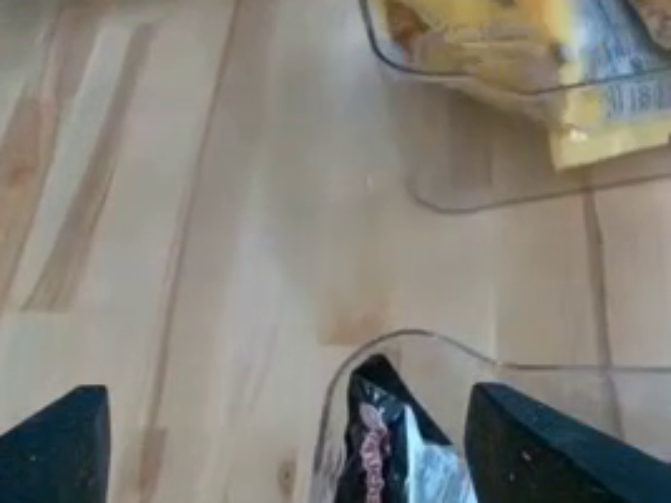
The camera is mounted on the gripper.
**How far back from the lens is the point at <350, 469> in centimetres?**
25.6

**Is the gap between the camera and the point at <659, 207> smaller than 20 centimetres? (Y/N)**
N

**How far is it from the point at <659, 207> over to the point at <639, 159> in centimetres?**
3.3

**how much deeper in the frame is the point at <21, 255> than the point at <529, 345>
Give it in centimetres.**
7.2

